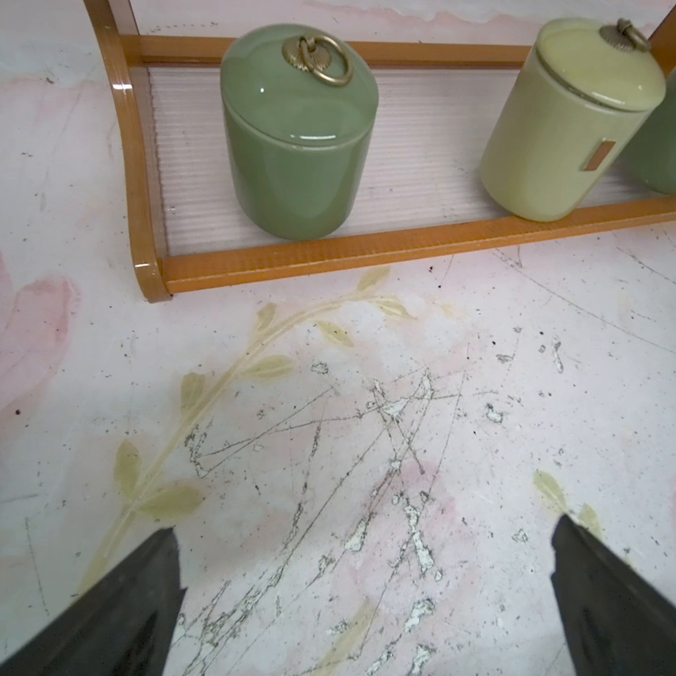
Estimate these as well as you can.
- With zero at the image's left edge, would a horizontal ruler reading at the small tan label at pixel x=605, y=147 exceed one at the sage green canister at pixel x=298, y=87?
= yes
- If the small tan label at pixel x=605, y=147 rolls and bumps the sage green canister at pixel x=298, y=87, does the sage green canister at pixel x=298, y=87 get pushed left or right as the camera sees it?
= left
